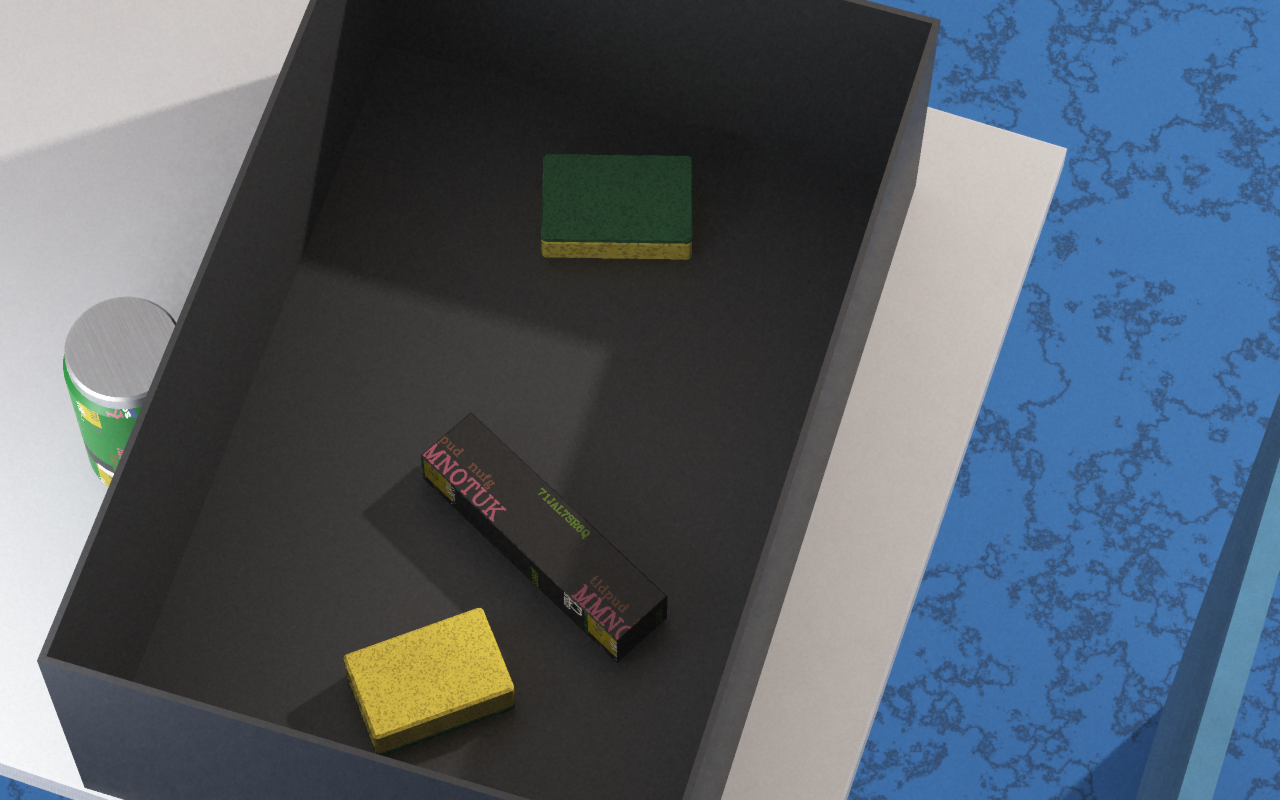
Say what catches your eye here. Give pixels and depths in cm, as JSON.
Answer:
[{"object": "sponge", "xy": [429, 682], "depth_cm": 237.4}]

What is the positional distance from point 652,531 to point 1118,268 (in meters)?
1.275

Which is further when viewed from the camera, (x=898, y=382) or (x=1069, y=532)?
(x=1069, y=532)

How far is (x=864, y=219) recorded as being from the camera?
257.0cm

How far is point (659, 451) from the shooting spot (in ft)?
8.164

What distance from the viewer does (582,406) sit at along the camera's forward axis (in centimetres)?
250.3

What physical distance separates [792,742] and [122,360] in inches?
19.87

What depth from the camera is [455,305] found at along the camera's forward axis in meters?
2.537

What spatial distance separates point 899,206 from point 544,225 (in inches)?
9.78

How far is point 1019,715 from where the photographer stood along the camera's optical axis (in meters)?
3.415

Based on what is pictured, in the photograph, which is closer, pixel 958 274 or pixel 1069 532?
pixel 958 274

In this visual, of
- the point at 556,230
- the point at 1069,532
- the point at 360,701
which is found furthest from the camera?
the point at 1069,532

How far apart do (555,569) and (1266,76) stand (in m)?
1.557

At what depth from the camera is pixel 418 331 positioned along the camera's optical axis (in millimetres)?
2528

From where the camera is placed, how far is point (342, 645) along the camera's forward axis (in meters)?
2.424

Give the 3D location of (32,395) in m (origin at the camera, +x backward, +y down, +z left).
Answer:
(-2.508, -0.003, 0.419)

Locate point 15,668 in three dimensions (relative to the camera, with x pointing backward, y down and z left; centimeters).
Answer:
(-241.8, 17.8, 41.5)

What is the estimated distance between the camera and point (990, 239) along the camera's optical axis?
256.7 centimetres
